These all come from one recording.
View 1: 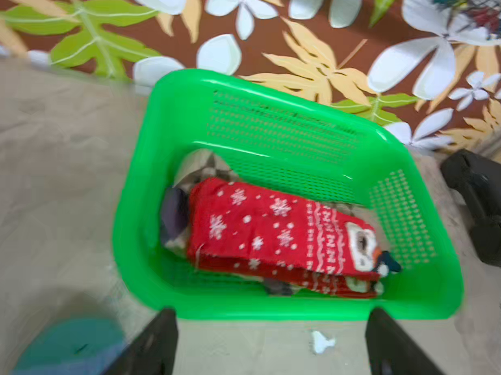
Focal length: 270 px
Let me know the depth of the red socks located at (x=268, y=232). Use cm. 30.0
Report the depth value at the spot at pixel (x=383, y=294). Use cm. 34.9
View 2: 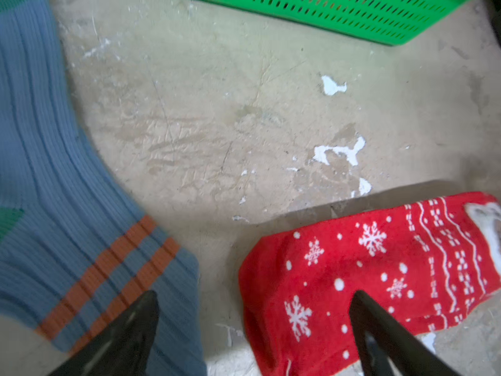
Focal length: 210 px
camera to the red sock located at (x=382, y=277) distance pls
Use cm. 14.5
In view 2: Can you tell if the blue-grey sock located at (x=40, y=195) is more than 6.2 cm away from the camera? yes
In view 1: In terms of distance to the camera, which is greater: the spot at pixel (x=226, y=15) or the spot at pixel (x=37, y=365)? spot at pixel (x=226, y=15)
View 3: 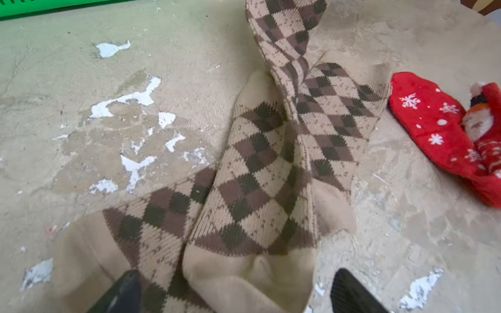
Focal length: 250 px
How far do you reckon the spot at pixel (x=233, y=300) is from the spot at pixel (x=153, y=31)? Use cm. 24.3
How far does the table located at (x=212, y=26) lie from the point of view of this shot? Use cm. 27.0
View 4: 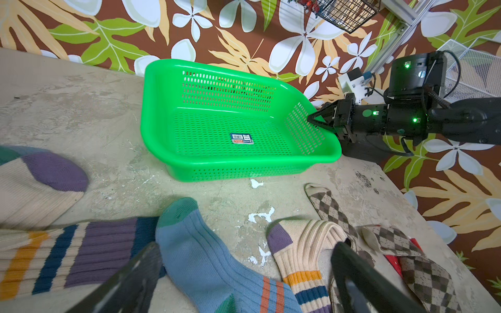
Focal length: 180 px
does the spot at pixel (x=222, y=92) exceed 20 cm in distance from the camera yes
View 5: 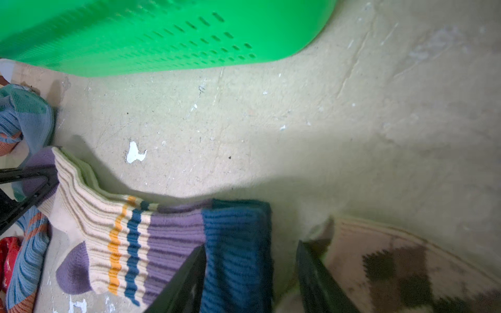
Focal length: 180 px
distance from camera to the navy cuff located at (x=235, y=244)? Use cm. 10.2
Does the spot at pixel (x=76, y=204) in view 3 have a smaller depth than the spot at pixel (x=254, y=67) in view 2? yes
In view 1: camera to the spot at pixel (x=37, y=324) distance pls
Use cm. 25.3
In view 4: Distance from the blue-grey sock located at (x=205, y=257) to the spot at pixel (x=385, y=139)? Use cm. 77.7
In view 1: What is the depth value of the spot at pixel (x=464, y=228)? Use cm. 51.5
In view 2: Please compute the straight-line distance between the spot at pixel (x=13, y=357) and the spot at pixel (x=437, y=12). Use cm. 39.2
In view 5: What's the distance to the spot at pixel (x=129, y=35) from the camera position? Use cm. 9.2
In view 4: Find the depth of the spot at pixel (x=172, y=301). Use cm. 20.5
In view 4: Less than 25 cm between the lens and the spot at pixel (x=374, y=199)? no
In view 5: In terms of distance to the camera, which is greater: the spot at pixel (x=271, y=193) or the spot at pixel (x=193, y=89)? spot at pixel (x=193, y=89)
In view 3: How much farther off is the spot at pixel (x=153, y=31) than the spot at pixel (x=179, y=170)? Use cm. 7.7
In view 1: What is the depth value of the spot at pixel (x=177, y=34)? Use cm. 38.9
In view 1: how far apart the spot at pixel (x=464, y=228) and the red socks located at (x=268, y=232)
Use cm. 46.2
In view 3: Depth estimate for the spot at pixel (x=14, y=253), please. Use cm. 12.9
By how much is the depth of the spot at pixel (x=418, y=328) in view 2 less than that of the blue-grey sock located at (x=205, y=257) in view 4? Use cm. 7.7
